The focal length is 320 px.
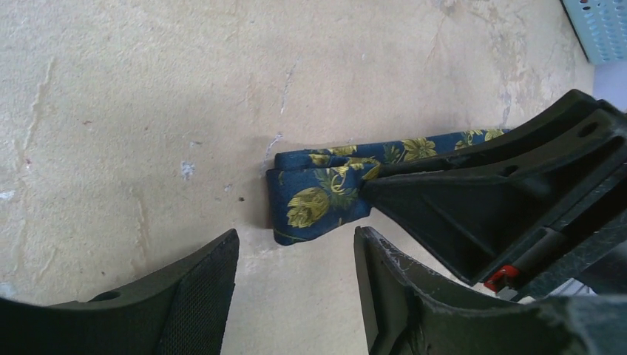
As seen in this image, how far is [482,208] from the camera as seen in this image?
163mm

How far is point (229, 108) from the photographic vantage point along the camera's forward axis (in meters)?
0.16

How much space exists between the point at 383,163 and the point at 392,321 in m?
0.13

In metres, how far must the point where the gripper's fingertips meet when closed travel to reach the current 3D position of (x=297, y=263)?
0.06

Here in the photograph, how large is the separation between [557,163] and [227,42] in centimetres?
16.1

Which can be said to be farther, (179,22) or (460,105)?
(460,105)

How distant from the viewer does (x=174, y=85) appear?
0.15 metres

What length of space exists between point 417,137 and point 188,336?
22.2 cm

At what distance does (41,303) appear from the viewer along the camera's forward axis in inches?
4.85

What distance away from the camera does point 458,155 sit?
0.597 feet

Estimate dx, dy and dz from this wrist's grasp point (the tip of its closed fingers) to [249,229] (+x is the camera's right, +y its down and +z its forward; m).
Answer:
(-0.030, 0.002, 0.027)

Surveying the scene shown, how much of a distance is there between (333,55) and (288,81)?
39 millimetres

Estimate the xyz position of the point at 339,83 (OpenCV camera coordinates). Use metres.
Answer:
(0.013, -0.063, 0.205)

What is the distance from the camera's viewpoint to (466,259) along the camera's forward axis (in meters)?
0.17

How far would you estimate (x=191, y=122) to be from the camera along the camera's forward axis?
15.2 cm

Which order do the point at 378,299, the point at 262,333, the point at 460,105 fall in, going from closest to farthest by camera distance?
the point at 378,299
the point at 262,333
the point at 460,105

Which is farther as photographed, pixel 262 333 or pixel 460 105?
pixel 460 105

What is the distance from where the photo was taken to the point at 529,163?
0.14 m

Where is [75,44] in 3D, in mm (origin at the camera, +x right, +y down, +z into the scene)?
(-95, -53, 123)

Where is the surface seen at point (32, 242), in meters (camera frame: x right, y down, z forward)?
(-0.109, 0.024, 0.120)

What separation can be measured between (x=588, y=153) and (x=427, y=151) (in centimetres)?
12.2

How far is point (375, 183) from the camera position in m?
0.18

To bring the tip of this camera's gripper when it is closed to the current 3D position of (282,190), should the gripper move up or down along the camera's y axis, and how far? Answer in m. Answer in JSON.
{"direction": "up", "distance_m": 0.020}

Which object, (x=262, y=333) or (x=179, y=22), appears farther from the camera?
(x=262, y=333)

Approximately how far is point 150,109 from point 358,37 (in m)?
0.14

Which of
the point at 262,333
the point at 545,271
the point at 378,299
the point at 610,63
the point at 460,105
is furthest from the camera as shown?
the point at 610,63

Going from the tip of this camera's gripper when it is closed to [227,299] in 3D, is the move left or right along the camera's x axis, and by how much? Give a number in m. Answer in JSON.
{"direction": "left", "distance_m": 0.029}
